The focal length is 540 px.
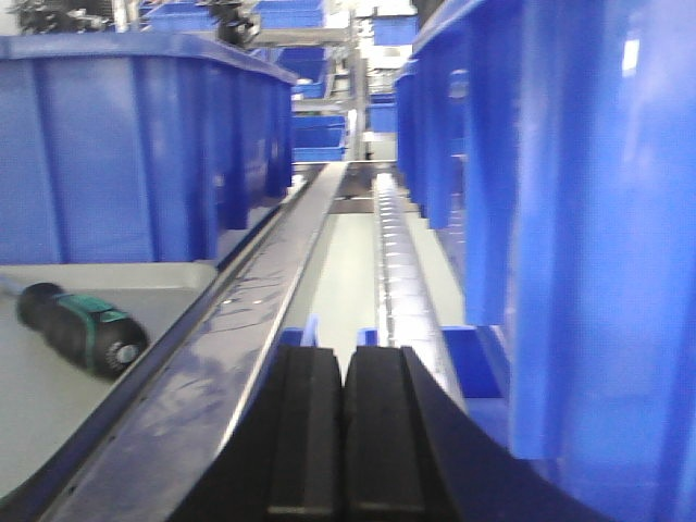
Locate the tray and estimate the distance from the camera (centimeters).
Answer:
[65,413], 21.2 centimeters

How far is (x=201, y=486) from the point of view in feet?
0.23

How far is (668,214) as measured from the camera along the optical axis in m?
0.14

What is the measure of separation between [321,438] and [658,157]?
0.360 ft

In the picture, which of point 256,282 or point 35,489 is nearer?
point 35,489

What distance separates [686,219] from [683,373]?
0.145ft

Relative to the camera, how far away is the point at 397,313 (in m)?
0.34

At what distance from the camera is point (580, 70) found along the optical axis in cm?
13.4

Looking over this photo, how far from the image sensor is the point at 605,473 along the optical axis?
0.538ft

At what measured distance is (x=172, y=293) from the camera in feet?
1.16

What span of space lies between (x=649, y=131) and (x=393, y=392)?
9.4 cm

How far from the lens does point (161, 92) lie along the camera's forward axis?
1.130 feet

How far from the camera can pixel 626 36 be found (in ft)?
0.43

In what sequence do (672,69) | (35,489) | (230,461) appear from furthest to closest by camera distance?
(35,489), (672,69), (230,461)

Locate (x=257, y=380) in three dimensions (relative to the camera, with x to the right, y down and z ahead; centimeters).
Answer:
(-3.9, 5.9, 23.0)

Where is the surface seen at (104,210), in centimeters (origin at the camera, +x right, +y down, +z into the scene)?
(-16.7, -2.3, 36.8)

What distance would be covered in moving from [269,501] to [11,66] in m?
0.37

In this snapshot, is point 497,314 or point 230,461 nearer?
point 230,461

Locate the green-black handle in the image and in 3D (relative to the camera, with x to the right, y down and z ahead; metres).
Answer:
(79, 327), at (-0.116, 0.037, 0.233)
